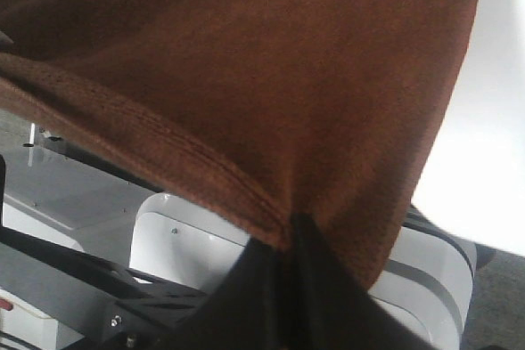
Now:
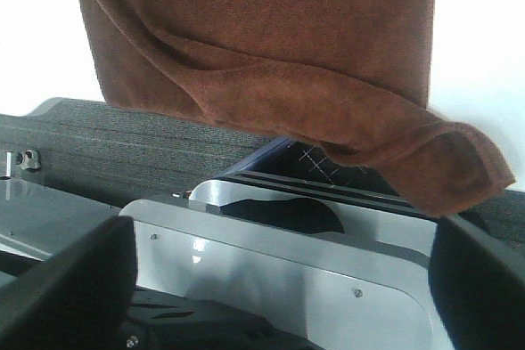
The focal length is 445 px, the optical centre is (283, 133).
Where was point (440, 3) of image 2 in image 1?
[465, 74]
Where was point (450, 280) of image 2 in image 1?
on the gripper
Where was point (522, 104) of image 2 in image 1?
out of view
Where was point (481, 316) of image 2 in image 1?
on the gripper
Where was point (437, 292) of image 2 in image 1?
on the gripper
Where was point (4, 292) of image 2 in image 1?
on the gripper
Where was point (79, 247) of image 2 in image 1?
on the gripper
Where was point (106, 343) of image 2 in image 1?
on the gripper
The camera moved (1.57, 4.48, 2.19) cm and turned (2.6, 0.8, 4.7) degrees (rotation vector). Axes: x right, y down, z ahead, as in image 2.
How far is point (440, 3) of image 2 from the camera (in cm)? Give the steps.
Same point in image 1: (465, 74)
Lens distortion: small
Corrected for the turn = (465, 74) rotated by (-2.6, -0.8, -4.7) degrees = (452, 80)
Disparity in y = 80 - 3 = 77 px
Pixels from centre = 80 - 133 = -53 px
Depth = (focal length * move down - pixels from centre * move ahead) / disparity = (445 * 4.48 - (-53) * 2.19) / 77 = (1993.6 - (-116.07)) / 77 = 2109.67 / 77 = 27.4 cm
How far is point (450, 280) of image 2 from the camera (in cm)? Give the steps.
Same point in image 1: it moves with the camera, so can't triangulate
Estimated depth ≈ 10.9 cm
